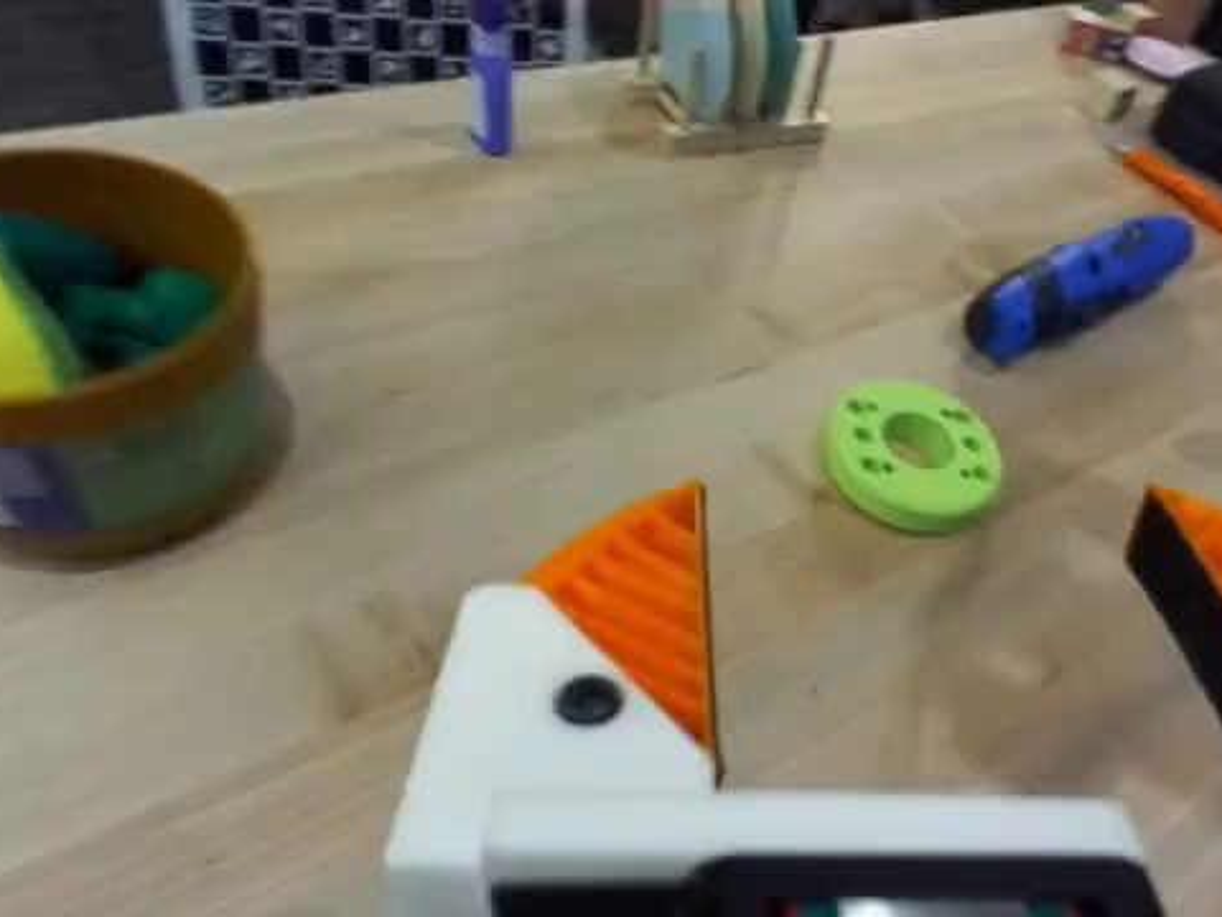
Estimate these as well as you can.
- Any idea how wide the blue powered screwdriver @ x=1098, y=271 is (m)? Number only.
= 0.051
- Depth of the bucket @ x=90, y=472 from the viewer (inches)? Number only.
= 12.6
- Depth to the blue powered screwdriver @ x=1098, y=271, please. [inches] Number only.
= 22.1
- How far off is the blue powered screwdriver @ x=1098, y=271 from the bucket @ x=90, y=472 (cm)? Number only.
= 52.3
